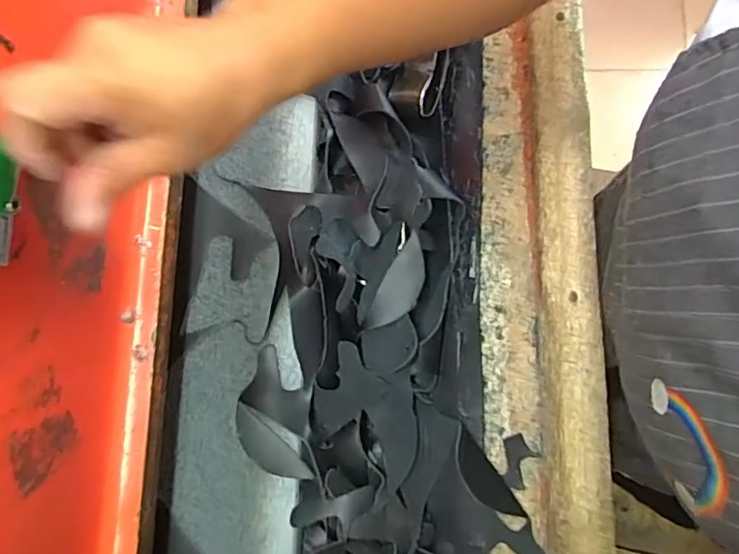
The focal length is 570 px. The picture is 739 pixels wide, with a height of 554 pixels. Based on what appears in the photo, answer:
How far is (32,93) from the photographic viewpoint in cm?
22.2

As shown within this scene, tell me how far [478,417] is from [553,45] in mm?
309

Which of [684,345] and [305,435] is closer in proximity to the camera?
[684,345]

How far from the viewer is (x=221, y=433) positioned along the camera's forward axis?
1.471ft

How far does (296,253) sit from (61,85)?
0.831 ft

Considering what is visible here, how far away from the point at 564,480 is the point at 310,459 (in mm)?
189

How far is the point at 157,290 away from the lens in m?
0.418

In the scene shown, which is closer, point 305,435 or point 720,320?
point 720,320

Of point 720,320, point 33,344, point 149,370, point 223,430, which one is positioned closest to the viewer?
point 720,320

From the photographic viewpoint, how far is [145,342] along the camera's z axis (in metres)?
0.409

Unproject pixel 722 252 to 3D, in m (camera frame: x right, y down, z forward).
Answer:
(0.143, -0.010, 0.231)

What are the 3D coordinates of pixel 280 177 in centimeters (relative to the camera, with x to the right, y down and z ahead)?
(-7.7, -8.6, 48.8)

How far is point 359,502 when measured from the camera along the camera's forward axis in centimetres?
42.7

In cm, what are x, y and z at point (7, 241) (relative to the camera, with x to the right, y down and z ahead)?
(-18.8, -1.8, 29.4)

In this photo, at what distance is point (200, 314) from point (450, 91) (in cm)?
29.1

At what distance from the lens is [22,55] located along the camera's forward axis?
0.984 feet

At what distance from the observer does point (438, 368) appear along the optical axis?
0.462 metres

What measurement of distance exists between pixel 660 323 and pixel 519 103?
0.286 m

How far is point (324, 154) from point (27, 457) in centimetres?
31.6

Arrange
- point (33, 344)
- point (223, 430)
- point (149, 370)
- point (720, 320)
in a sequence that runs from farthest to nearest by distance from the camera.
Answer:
point (223, 430)
point (149, 370)
point (33, 344)
point (720, 320)

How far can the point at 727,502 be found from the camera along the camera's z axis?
0.788 ft

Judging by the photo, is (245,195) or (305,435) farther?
(245,195)

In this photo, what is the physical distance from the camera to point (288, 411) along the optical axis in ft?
1.439
